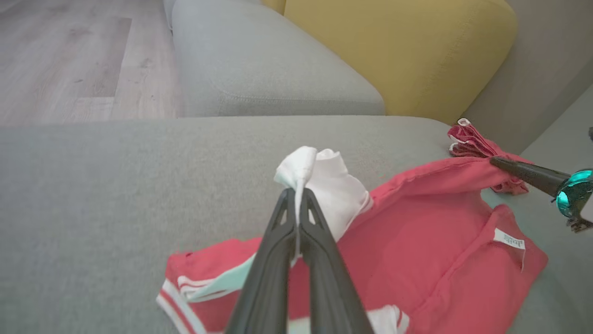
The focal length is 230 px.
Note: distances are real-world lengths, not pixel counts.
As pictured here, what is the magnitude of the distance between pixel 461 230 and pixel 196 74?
63.7 centimetres

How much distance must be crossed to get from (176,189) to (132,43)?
1604 mm

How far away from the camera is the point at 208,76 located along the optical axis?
1.728 feet

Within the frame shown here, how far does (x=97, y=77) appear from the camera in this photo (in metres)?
0.978

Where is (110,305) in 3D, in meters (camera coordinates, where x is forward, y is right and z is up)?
(0.147, -0.126, -0.088)

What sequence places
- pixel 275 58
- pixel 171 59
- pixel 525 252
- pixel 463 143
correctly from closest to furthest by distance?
1. pixel 525 252
2. pixel 463 143
3. pixel 275 58
4. pixel 171 59

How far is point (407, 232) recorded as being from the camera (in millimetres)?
259

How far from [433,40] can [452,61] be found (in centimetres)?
7.7

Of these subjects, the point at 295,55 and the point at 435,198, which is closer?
the point at 435,198

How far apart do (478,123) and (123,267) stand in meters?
1.044

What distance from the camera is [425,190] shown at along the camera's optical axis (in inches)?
11.17

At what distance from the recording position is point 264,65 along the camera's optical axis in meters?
0.580

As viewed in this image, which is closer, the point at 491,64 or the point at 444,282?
the point at 444,282

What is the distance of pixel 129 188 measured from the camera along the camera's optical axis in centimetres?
21.4

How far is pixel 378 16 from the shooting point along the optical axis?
2.477 ft

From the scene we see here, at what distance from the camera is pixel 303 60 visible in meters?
0.669

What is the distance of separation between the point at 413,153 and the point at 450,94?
0.452 metres

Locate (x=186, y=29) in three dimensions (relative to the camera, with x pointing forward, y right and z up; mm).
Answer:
(782, -391, 522)

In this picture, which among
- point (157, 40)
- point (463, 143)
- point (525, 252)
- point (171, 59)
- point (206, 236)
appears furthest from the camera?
point (157, 40)

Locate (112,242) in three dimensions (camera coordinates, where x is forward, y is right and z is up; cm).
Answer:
(17.5, -14.7, -5.2)

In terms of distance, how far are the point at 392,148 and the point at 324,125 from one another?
12.4 centimetres

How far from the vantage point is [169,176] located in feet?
0.766
